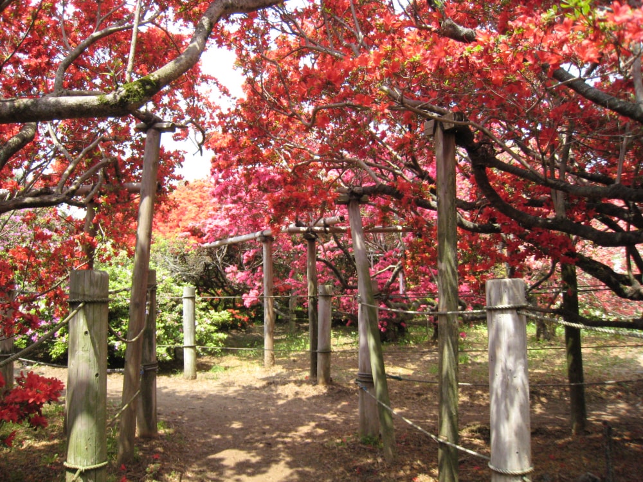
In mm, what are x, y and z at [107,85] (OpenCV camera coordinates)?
(-2414, -1755, 5656)

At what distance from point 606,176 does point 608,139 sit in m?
0.36

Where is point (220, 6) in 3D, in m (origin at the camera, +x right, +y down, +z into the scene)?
(-0.73, -1.69, 3.61)

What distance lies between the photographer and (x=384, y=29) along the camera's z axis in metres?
4.35

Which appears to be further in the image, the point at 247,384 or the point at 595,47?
the point at 247,384

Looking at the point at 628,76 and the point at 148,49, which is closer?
the point at 628,76

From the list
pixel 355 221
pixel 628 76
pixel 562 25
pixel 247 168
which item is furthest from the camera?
pixel 247 168

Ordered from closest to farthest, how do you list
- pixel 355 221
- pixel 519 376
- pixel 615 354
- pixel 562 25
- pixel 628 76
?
pixel 519 376 → pixel 562 25 → pixel 628 76 → pixel 355 221 → pixel 615 354

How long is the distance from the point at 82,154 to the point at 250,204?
17.2 feet

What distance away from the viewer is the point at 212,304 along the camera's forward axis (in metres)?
12.2

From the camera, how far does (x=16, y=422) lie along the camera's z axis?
8.65 ft

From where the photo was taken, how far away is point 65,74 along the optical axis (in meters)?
5.65

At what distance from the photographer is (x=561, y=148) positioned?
14.1 feet

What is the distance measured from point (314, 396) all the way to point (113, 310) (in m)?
3.64

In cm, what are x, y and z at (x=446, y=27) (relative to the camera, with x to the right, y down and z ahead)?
(94, -160, 376)

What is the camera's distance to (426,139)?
510 centimetres

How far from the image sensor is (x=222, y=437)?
514cm

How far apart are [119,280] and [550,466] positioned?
6.85 metres

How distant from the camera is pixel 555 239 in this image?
4.34 m

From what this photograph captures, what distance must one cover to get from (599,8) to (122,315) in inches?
300

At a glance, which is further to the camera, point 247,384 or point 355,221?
point 247,384

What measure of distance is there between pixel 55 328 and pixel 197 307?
23.8ft

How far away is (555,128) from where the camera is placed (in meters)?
3.67
